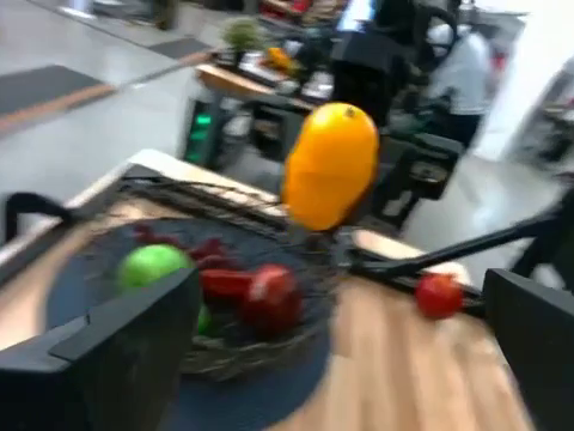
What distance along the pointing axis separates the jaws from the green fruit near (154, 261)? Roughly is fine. 31 cm
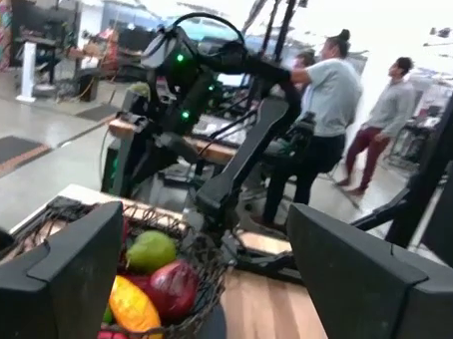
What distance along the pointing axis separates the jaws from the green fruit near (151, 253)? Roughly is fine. 35 cm
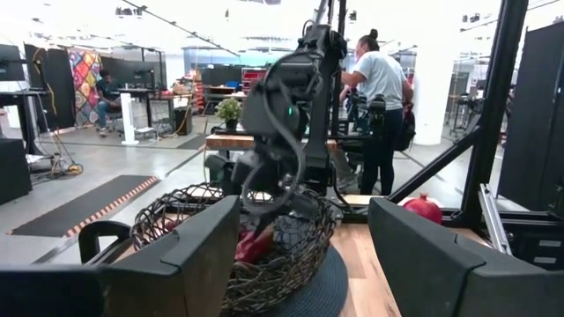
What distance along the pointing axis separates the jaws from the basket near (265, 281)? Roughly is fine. 19 cm
